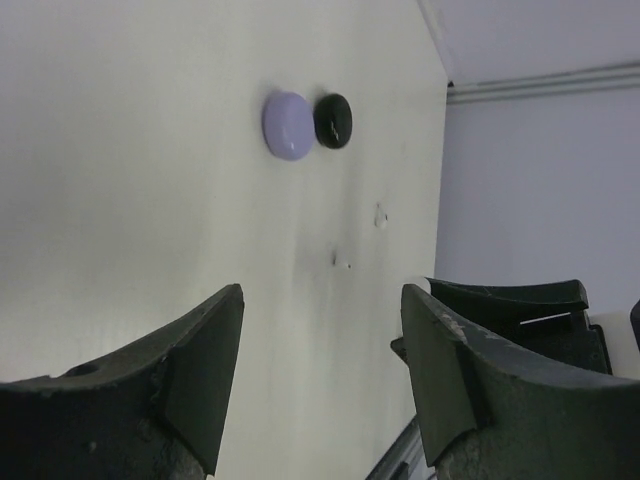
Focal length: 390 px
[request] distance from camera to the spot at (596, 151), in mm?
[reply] 764 millimetres.
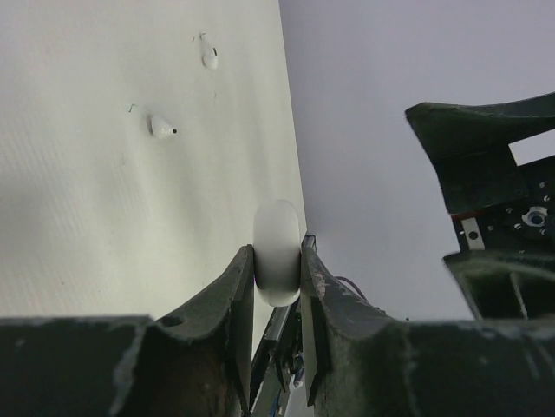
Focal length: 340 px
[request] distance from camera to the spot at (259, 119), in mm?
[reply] 492 millimetres.
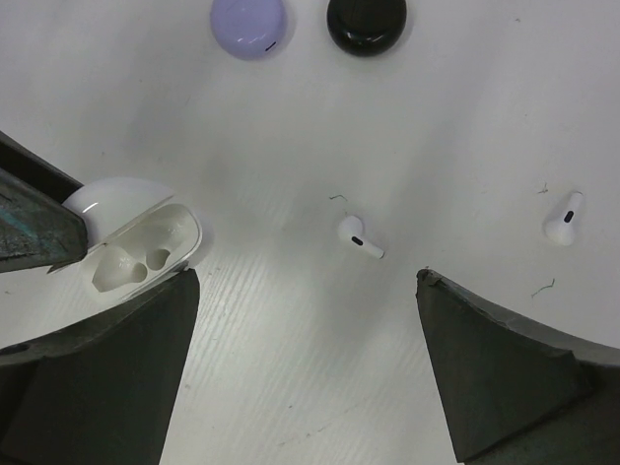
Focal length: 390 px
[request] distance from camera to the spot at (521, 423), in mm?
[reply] 76 millimetres.
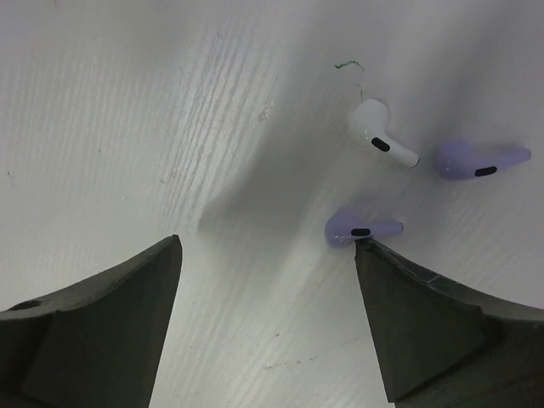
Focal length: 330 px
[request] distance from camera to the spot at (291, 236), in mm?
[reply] 157 millimetres.
